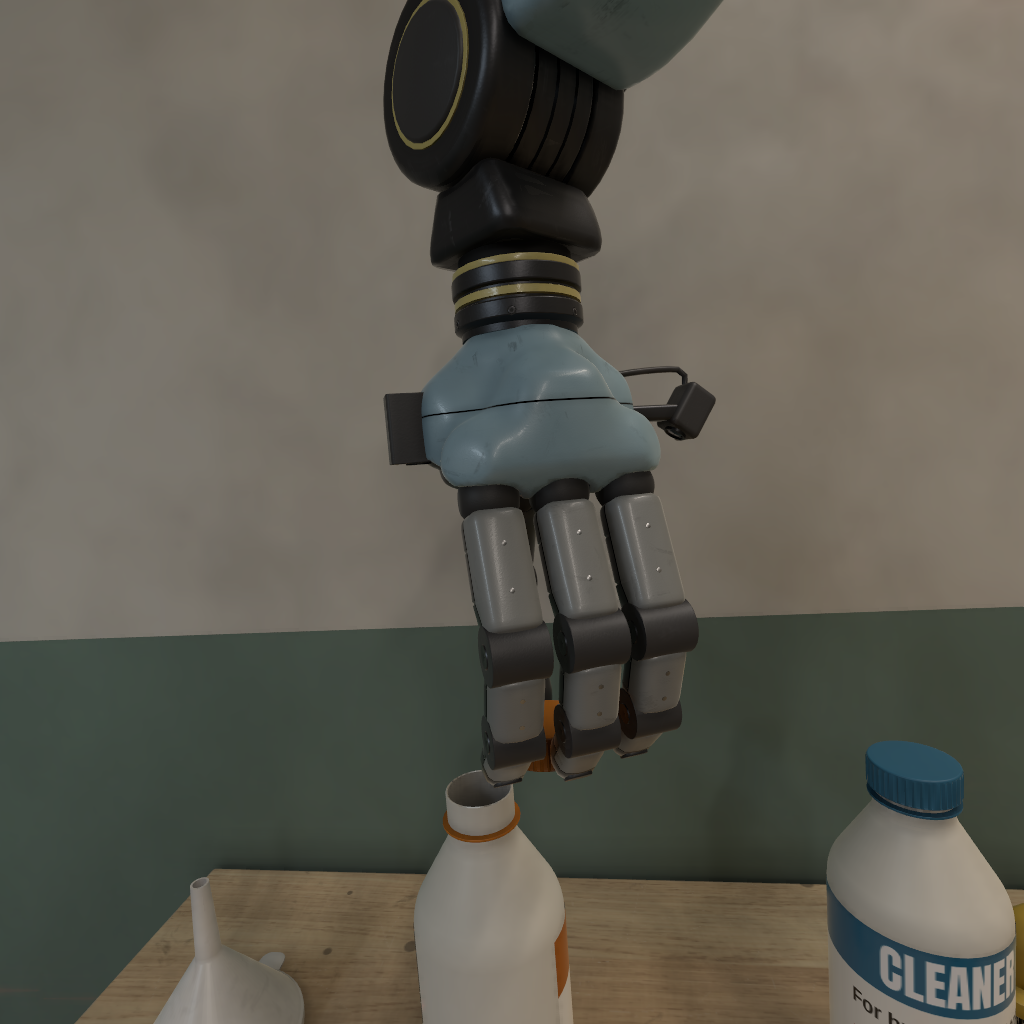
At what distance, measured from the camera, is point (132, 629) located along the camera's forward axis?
60.9cm

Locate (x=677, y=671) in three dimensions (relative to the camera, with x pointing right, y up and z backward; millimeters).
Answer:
(66, -64, -237)

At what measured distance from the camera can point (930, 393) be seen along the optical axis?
1.596 feet

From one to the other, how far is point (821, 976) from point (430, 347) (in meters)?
0.59

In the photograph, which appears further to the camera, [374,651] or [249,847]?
[249,847]

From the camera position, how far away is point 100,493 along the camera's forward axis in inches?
23.53

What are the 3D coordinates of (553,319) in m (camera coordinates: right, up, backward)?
(0.018, 0.082, -0.253)

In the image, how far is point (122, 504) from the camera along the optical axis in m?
0.60

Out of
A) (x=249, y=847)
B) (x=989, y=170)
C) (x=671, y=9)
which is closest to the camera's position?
(x=671, y=9)

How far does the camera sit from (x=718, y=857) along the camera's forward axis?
55.1 centimetres

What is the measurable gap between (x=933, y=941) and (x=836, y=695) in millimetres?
249

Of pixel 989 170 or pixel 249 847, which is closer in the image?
pixel 989 170

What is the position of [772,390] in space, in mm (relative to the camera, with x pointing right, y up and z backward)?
(222, 103, -503)

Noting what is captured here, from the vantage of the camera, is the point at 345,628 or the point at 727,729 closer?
the point at 727,729

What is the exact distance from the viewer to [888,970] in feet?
0.99

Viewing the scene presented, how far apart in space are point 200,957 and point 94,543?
0.40 metres

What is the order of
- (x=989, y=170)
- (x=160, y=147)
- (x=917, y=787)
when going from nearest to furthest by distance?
(x=917, y=787) → (x=989, y=170) → (x=160, y=147)

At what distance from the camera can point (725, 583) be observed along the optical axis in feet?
1.72

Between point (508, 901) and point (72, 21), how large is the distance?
32.01 inches

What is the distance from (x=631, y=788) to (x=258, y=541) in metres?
0.43

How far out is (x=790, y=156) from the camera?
0.48 m

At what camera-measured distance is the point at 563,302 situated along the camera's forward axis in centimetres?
25.2

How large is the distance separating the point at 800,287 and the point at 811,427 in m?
0.12
